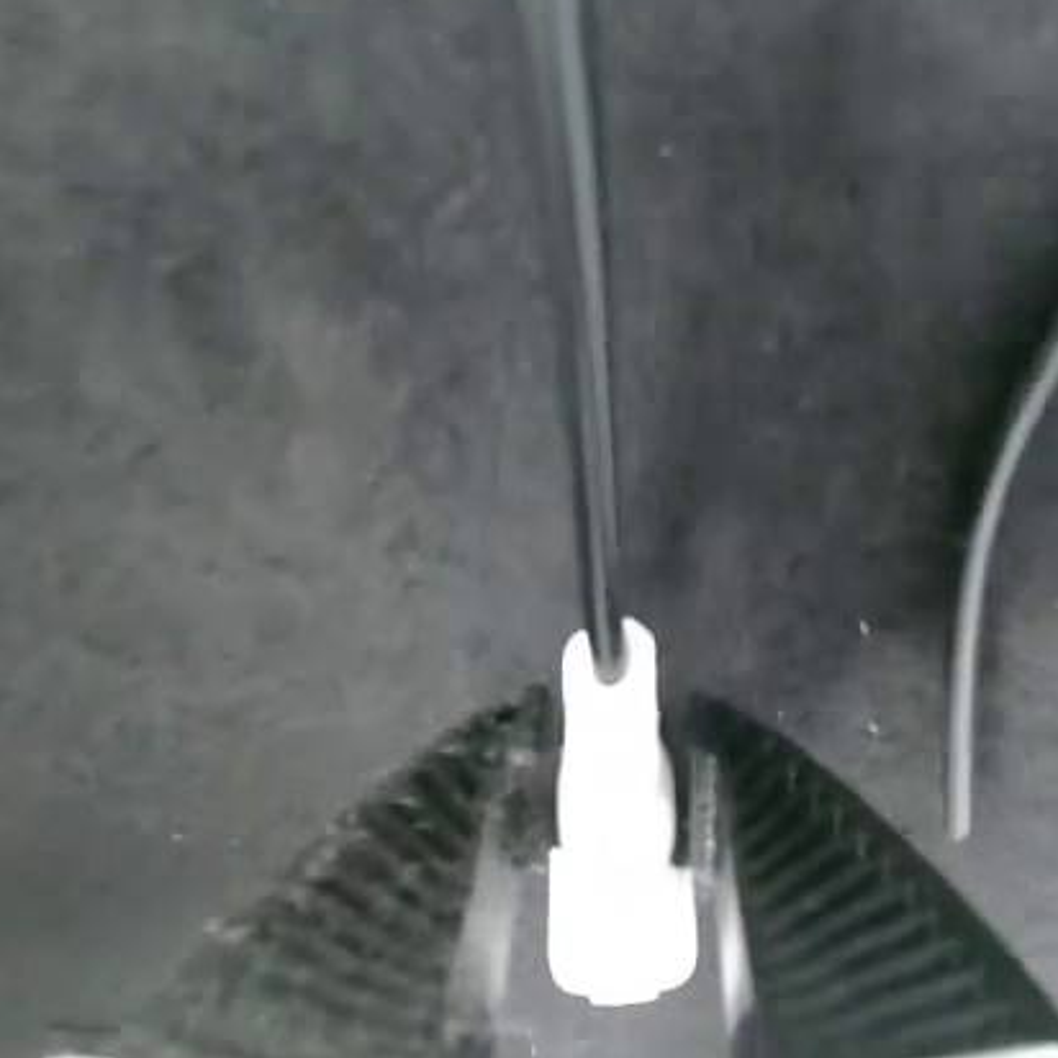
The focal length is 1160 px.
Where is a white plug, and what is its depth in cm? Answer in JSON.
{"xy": [620, 894], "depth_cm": 12.2}
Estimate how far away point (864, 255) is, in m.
0.094
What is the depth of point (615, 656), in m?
0.119
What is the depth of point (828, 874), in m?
0.102
